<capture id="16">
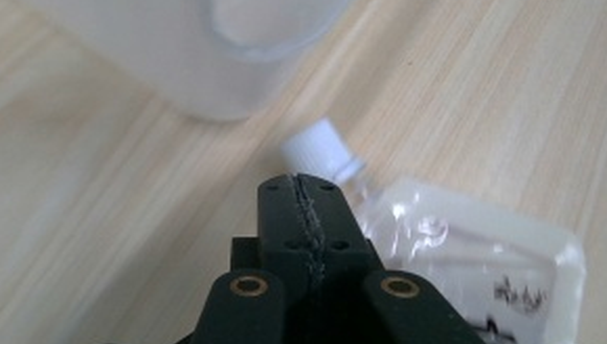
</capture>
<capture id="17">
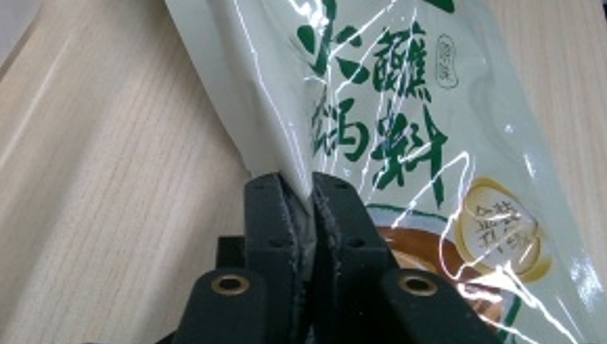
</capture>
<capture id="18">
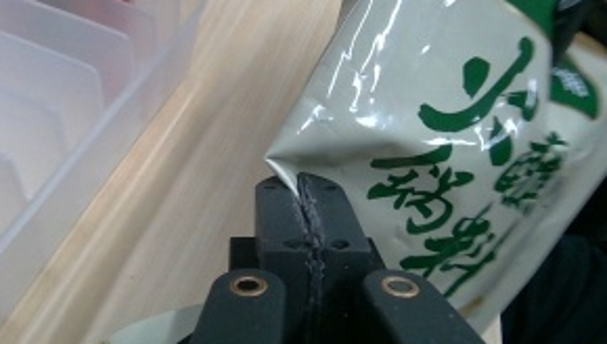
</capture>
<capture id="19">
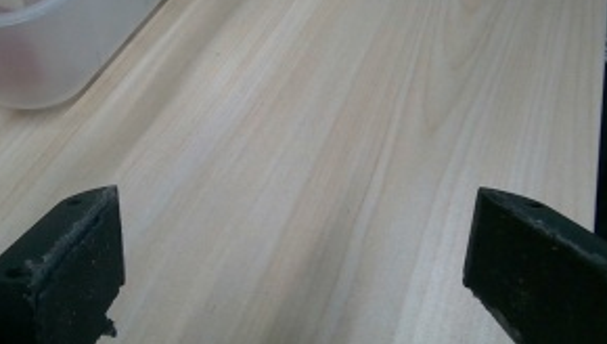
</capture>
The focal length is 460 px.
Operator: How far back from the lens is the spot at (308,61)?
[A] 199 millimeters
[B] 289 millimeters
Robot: [A] 199 millimeters
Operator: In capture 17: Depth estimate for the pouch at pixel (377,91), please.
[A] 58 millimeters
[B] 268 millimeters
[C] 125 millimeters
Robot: [C] 125 millimeters
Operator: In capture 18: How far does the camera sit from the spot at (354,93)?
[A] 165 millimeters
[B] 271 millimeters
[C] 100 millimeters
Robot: [C] 100 millimeters
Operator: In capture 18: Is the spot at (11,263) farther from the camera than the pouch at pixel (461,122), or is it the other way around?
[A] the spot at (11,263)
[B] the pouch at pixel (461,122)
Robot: [A] the spot at (11,263)
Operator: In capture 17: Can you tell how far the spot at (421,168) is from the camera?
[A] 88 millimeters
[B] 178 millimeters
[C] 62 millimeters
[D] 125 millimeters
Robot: [D] 125 millimeters
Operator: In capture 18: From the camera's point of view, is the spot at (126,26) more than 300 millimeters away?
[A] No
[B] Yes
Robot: [A] No
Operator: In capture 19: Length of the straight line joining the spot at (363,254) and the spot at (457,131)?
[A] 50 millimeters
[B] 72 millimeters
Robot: [B] 72 millimeters
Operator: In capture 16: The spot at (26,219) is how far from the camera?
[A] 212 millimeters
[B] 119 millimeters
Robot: [B] 119 millimeters
